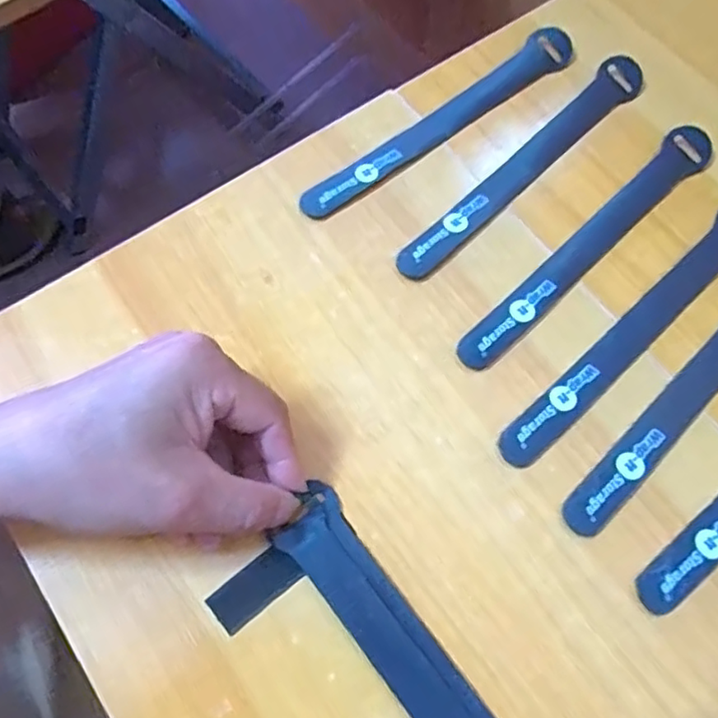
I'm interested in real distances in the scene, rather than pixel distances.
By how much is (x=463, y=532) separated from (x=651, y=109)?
277 millimetres

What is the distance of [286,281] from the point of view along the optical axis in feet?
1.130

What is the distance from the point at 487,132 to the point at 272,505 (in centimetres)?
25.3

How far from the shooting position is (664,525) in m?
0.298

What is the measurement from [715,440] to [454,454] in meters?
0.128

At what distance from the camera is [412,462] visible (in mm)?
308

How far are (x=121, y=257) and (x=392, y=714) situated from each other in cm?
26.0

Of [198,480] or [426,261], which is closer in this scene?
[198,480]

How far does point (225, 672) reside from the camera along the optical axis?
0.275 meters

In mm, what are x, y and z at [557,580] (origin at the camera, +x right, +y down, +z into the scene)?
(89, 99, 291)

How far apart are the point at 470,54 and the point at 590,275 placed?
0.533 ft

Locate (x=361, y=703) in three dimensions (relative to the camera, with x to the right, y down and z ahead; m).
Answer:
(0.001, 0.143, 0.269)

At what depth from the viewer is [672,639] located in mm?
282

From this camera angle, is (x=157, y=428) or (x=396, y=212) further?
(x=396, y=212)

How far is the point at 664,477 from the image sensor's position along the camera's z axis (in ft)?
1.008

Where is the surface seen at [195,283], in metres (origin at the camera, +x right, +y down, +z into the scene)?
(-0.086, -0.040, 0.341)

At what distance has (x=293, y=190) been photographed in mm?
358

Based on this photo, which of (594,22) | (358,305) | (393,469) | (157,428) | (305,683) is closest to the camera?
(157,428)

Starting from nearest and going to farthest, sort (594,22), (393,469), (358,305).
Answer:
1. (393,469)
2. (358,305)
3. (594,22)

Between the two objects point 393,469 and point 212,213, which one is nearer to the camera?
point 393,469

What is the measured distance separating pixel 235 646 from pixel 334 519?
0.223ft

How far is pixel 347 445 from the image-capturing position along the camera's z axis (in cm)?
31.1

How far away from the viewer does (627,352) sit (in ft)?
1.089
